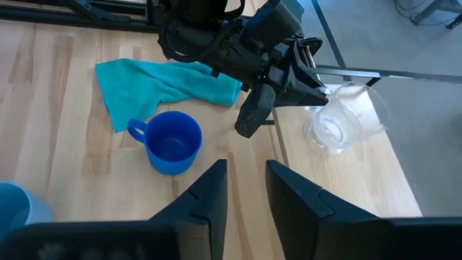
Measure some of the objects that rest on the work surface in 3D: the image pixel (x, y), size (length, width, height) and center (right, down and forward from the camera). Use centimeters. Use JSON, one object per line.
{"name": "blue mug", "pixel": [172, 140], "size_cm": [10.8, 8.6, 9.4], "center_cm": [-10.6, 3.1, 38.6]}

